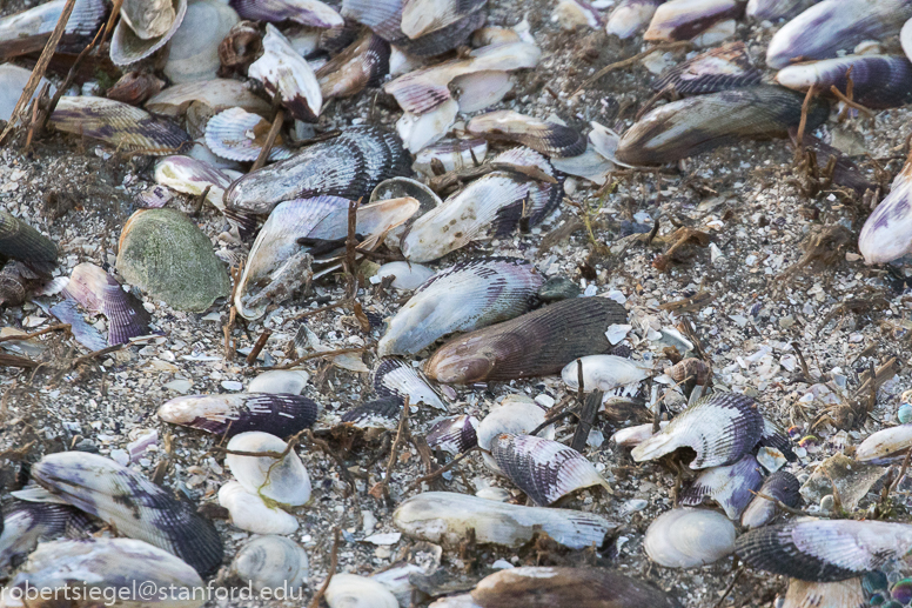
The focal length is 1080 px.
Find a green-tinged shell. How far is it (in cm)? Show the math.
Position in the image: (172, 260)
Endpoints: (126, 224), (225, 296)
Apparent size = sqrt((225 - 126)^2 + (296 - 224)^2) = 122 px
Real size: about 5.1 cm
Depth = focal length * real size / apparent size = 1080 * 5.1 / 122 = 45.1 cm
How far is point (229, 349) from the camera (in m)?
0.426
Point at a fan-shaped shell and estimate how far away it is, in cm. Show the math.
Position in the image: (689, 538)
Endpoints: (643, 542), (733, 533)
Apparent size = sqrt((733 - 643)^2 + (542 - 533)^2) = 90 px
Real size: about 3.1 cm
Depth = focal length * real size / apparent size = 1080 * 3.1 / 90 = 37.2 cm
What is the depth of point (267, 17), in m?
0.525
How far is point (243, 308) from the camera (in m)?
0.436
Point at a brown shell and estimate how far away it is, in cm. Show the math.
Position in the image: (528, 342)
Endpoints: (427, 373), (624, 314)
Apparent size = sqrt((624 - 427)^2 + (373 - 314)^2) = 206 px
Real size: about 8.1 cm
Depth = focal length * real size / apparent size = 1080 * 8.1 / 206 = 42.5 cm
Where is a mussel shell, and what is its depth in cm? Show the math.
Position in the image: (716, 124)
Endpoints: (619, 145), (822, 102)
Apparent size = sqrt((822 - 619)^2 + (145 - 102)^2) = 208 px
Real size: about 9.1 cm
Depth = focal length * real size / apparent size = 1080 * 9.1 / 208 = 47.2 cm
